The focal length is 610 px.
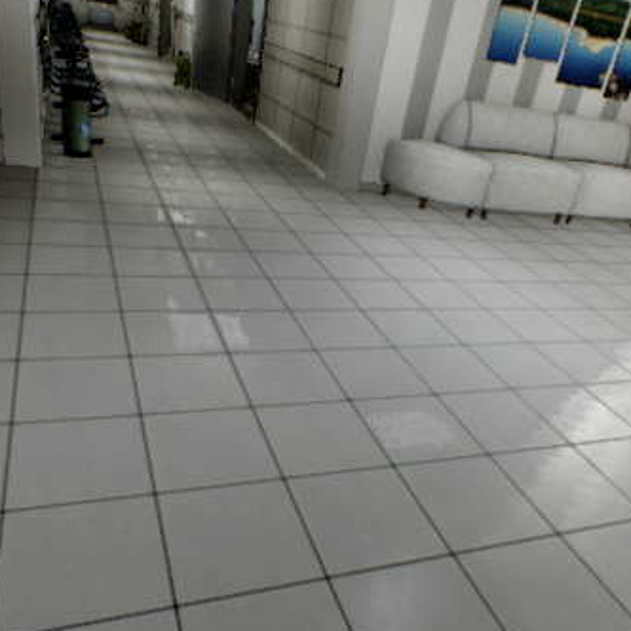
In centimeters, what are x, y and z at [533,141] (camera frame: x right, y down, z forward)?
(253, -199, 715)

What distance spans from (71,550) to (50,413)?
77 cm

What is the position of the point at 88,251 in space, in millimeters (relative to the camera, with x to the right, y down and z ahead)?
(-1527, -413, 4153)

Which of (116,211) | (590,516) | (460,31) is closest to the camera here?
(590,516)

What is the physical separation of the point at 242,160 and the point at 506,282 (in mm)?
3739

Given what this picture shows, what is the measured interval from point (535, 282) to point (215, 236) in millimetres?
2667

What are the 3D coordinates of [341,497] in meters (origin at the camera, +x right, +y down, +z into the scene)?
(0.10, 0.72, 2.36)

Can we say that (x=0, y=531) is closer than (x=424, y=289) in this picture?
Yes

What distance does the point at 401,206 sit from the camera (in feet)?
21.9

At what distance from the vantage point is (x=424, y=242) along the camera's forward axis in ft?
18.4

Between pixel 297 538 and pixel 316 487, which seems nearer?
pixel 297 538

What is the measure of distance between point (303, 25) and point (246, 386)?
6187 mm

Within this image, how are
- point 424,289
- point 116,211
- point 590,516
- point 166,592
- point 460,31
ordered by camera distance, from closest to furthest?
point 166,592
point 590,516
point 424,289
point 116,211
point 460,31

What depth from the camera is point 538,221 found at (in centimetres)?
711

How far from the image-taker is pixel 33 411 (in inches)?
100

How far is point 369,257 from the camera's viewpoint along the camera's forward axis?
4989 mm

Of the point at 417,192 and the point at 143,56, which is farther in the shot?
the point at 143,56

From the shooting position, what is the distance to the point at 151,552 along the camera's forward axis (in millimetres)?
1979

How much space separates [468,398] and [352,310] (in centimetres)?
107

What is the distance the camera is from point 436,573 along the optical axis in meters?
2.08

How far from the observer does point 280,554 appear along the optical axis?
6.74ft

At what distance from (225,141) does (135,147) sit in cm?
145

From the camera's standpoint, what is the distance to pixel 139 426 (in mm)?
2561
